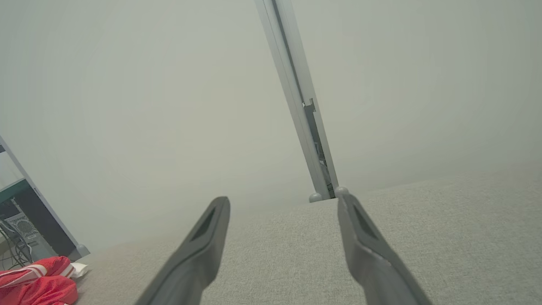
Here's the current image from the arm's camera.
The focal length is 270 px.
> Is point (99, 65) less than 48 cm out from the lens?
Nope
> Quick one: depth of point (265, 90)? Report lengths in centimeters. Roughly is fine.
68 cm
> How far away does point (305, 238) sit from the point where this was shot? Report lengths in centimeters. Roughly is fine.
36 cm
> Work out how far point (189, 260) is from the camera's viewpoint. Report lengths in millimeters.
73 mm
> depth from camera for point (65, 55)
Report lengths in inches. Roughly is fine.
30 in
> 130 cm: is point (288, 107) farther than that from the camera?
Nope
